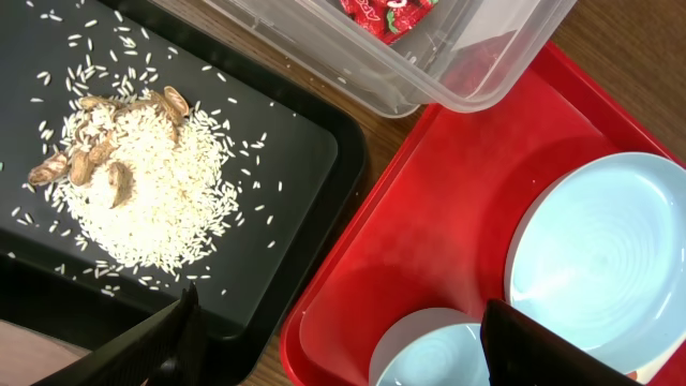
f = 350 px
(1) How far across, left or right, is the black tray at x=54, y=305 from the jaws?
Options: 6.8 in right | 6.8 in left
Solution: 6.8 in left
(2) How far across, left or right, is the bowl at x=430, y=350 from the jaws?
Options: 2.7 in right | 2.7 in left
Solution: 2.7 in right
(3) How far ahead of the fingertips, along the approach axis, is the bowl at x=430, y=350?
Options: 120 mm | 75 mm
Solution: 120 mm
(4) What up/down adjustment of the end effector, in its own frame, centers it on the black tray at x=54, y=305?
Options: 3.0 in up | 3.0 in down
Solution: 3.0 in down
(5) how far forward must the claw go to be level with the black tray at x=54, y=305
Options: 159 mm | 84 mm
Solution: 84 mm
